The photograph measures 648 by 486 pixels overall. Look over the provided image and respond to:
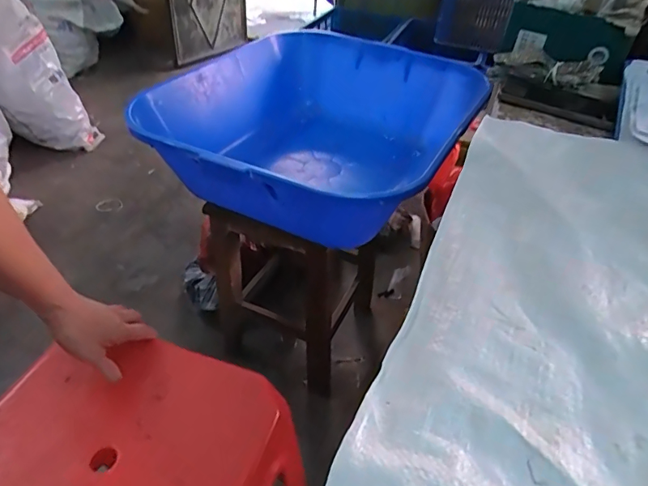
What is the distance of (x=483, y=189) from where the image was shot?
44.2 cm

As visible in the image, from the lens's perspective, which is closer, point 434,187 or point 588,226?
point 588,226

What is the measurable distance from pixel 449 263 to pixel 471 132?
113.6 cm

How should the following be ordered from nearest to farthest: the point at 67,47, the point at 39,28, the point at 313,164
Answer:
1. the point at 313,164
2. the point at 39,28
3. the point at 67,47

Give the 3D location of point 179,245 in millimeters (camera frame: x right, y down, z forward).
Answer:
(-455, 6, 1480)

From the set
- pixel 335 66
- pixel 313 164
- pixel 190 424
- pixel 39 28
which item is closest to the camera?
pixel 190 424

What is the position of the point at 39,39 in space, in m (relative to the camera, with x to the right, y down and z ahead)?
(-0.977, -0.699, 1.612)

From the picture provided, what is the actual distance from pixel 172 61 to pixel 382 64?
1.741 meters

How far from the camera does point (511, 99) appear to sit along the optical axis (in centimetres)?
63.3

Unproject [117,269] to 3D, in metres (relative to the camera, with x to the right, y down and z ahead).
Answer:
(-0.597, 0.076, 1.361)

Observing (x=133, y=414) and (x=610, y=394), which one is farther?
(x=133, y=414)

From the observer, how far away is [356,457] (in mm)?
246

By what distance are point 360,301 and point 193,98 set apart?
69.3 cm

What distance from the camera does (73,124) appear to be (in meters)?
1.721

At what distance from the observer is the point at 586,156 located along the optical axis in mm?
526

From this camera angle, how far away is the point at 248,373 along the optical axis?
55.1cm

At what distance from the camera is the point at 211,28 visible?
2.490 meters

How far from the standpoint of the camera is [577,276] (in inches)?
14.07

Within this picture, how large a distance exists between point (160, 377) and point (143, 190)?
1284mm

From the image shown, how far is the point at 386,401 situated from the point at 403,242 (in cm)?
120.3

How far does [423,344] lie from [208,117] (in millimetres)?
738

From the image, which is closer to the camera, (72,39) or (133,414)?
(133,414)

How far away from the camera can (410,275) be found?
1487 millimetres
